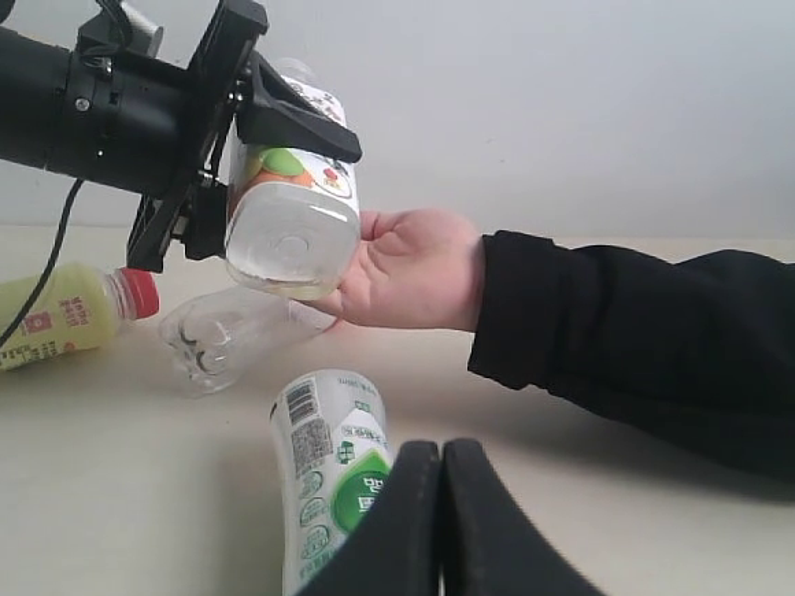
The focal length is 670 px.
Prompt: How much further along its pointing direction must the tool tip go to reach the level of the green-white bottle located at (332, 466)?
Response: 16.4 cm forward.

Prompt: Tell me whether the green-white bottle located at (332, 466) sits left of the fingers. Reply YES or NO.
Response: YES

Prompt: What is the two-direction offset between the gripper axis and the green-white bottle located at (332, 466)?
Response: 4.6 cm left / 10.5 cm down.

